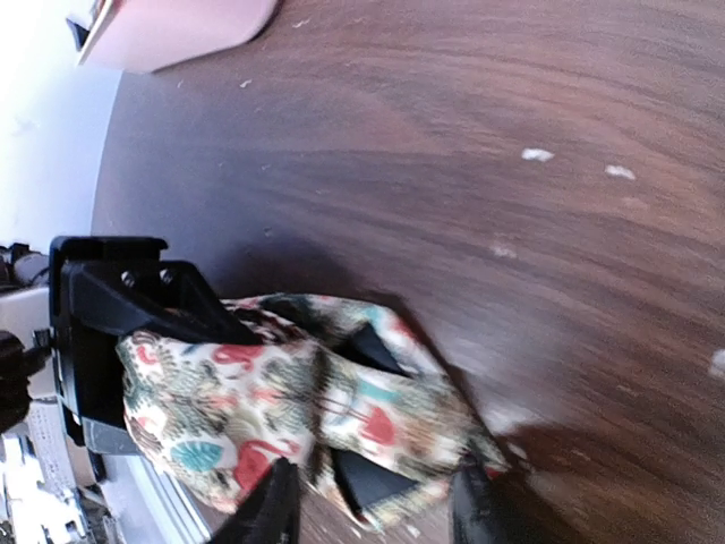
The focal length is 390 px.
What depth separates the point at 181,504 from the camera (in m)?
0.24

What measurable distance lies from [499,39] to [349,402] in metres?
0.11

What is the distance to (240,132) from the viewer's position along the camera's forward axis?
7.09 inches

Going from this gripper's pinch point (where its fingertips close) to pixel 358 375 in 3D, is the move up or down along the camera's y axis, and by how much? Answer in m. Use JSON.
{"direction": "up", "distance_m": 0.024}

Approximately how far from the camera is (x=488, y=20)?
3.66 inches

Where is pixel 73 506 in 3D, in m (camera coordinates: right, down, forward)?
(-2.574, 2.060, 2.208)

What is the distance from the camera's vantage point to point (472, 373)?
96 millimetres

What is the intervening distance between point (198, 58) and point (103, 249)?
170mm

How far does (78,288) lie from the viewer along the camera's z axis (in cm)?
11.9

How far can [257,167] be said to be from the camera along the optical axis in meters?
0.17

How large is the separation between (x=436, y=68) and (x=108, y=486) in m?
0.83

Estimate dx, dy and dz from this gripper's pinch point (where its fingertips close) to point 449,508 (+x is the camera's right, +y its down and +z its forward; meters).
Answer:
(0.023, 0.017, 0.006)

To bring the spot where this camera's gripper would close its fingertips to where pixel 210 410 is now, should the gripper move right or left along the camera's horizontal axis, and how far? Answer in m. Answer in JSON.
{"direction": "left", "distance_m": 0.048}

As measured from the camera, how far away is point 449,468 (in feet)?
0.31

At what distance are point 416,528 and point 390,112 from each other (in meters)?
0.14

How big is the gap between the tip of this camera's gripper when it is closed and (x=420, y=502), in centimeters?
2.1

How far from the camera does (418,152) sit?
0.360 feet

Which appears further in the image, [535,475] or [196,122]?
[196,122]

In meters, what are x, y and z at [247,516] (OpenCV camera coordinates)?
(-0.024, 0.049, 0.063)

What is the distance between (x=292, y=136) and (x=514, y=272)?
10.6 cm

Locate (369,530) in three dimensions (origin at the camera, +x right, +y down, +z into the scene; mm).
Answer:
(1, 95, 117)

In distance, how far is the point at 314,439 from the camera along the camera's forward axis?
4.39 inches

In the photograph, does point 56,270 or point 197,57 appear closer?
point 56,270

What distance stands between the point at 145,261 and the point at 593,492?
7.16 inches

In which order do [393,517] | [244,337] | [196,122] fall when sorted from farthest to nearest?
1. [196,122]
2. [244,337]
3. [393,517]

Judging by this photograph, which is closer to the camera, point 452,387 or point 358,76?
point 452,387

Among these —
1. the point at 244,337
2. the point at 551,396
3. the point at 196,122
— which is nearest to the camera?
the point at 551,396
